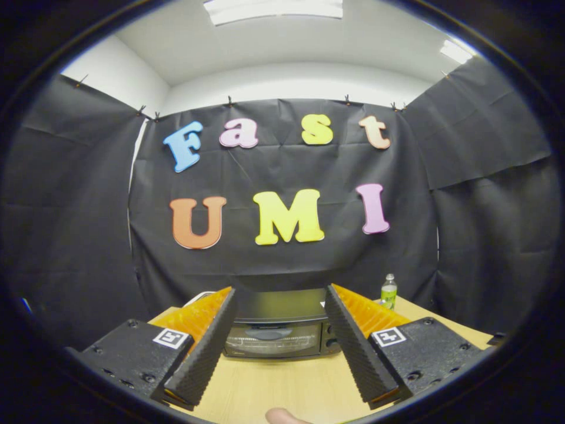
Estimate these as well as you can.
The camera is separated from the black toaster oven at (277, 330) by 0.34m.
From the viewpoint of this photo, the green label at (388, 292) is 0.54m away.
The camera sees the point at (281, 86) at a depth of 1.31m.
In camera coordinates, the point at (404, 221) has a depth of 0.95m.
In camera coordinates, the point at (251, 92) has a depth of 1.29m.
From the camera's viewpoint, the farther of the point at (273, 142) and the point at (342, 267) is the point at (273, 142).
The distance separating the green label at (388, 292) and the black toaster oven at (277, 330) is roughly 0.43m.
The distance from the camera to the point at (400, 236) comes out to 0.93m.
